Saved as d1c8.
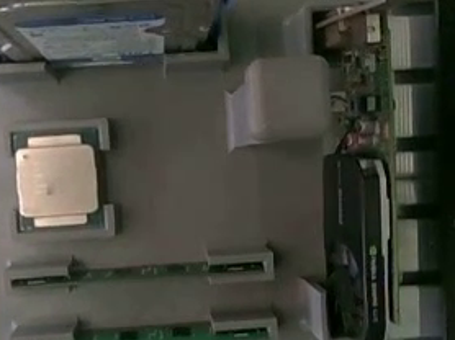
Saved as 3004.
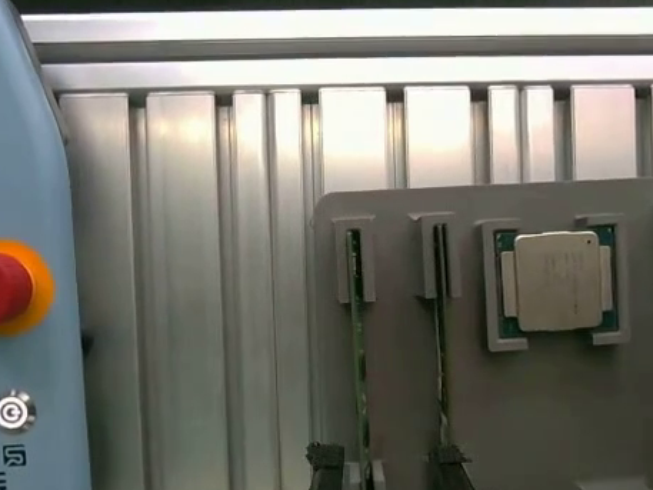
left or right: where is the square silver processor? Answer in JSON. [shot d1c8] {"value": "left"}
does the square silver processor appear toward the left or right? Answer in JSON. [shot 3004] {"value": "right"}
